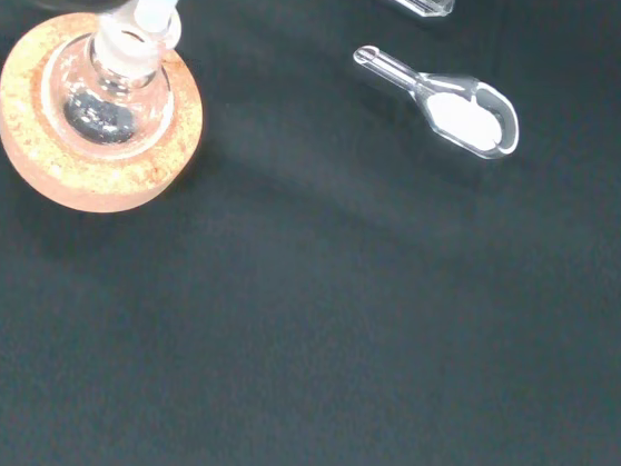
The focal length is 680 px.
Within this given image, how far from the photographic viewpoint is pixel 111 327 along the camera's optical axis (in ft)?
0.938

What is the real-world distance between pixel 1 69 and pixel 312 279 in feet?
0.544

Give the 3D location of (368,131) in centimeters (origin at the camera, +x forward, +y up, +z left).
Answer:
(36.7, 5.5, -3.2)

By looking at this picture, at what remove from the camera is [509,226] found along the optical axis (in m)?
0.395

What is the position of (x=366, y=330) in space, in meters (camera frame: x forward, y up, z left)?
(0.339, -0.049, -0.028)

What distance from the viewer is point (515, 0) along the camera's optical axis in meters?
0.441

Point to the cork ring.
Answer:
[36, 167]

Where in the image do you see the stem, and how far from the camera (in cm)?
[160, 2], 21.7 cm

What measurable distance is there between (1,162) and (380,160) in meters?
0.185

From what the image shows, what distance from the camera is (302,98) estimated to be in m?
0.352

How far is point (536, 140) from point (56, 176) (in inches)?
11.31

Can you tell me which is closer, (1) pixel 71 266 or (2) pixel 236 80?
(1) pixel 71 266

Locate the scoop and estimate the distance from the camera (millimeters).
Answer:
(460, 109), 386 millimeters

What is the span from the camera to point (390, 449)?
330 mm

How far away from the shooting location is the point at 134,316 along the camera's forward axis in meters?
0.291

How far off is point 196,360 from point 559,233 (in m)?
0.236

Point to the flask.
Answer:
(111, 87)

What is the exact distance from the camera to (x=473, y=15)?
421 millimetres

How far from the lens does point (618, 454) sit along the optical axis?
1.289ft

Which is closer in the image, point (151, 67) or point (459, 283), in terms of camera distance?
point (151, 67)

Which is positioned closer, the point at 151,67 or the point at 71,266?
the point at 151,67
